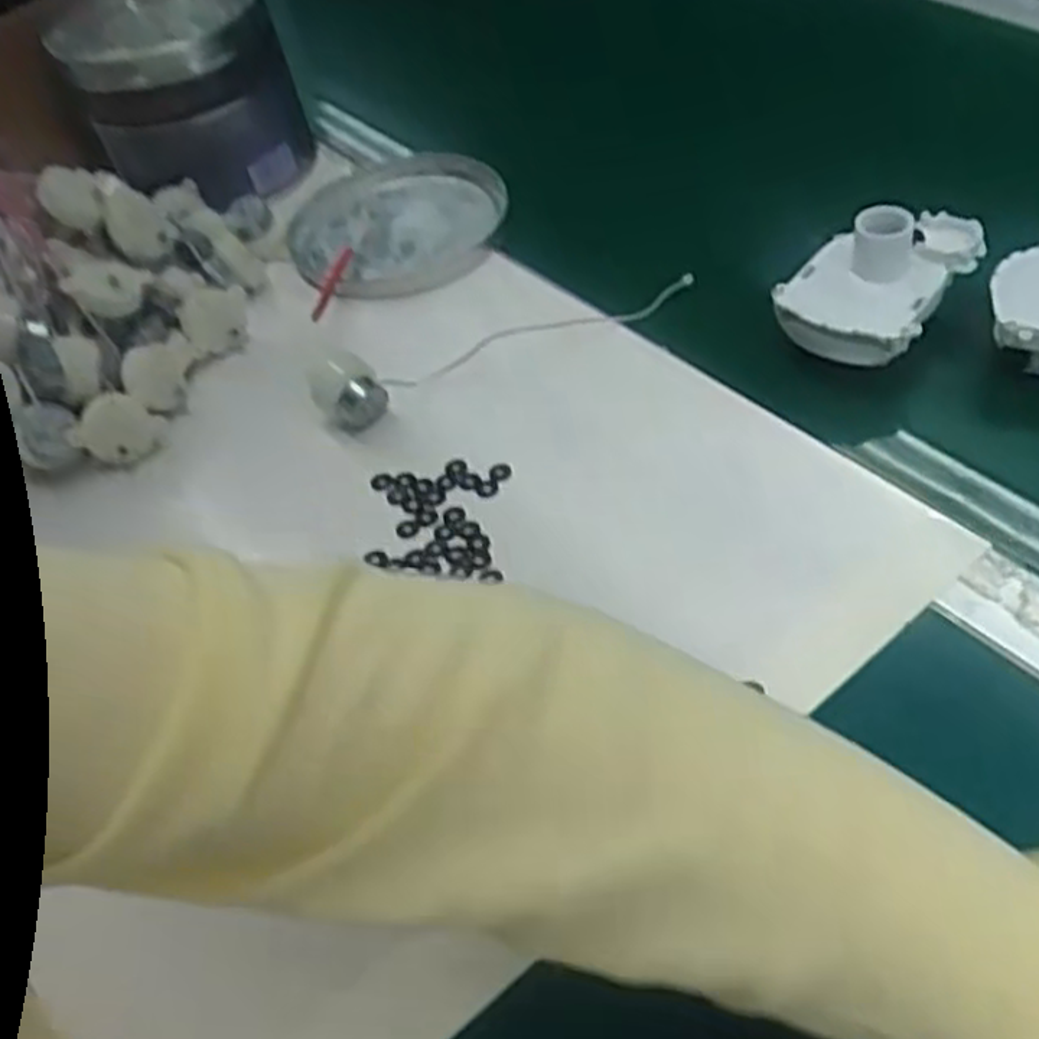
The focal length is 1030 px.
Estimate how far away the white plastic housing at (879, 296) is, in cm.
51.6
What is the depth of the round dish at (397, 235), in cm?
62.5
